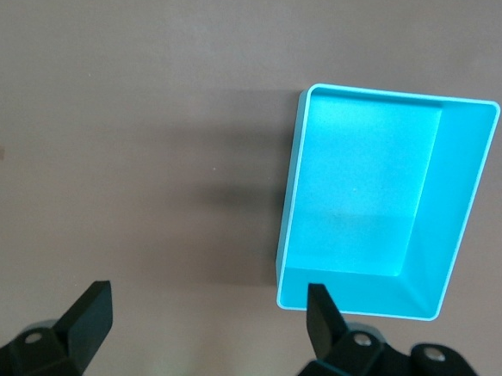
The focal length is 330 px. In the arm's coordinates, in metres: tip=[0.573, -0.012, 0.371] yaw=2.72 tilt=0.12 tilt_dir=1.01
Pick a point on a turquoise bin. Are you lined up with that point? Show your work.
Turquoise bin: at (386, 164)
Going straight down, the gripper lands at: (229, 154)
Gap right in the picture ≈ 0.249 m
Gap up in the picture ≈ -0.018 m
Picture right, in the arm's axes = (cos(yaw), sin(yaw)) = (cos(2.72), sin(2.72)) = (-0.912, 0.409)
Picture up, in the arm's axes = (-sin(yaw), cos(yaw)) = (-0.409, -0.912)
Move = gap right × picture right + gap up × picture up = 0.249 × (-0.912, 0.409) + (-0.018) × (-0.409, -0.912) = (-0.220, 0.118) m
New position = tip + move = (0.573, -0.012) + (-0.220, 0.118) = (0.353, 0.106) m
Length of the move = √((-0.220)² + 0.118²) = 0.250 m
Lined up (within 0.02 m)? 0.250 ≥ 0.02, so no
